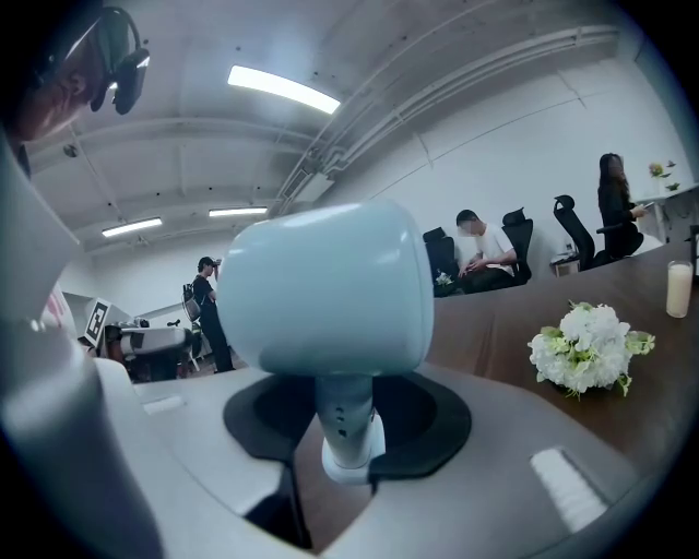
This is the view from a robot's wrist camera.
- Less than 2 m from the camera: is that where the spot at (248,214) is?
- Nope
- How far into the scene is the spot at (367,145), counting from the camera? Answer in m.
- 2.2 m
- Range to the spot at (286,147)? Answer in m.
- 2.4 m
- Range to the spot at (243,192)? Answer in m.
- 3.2 m
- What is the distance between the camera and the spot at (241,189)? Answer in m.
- 3.1 m
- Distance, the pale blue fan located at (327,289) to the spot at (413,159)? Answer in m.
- 2.9 m
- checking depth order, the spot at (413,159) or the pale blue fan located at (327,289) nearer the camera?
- The pale blue fan located at (327,289)
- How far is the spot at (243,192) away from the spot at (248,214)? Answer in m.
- 0.7 m
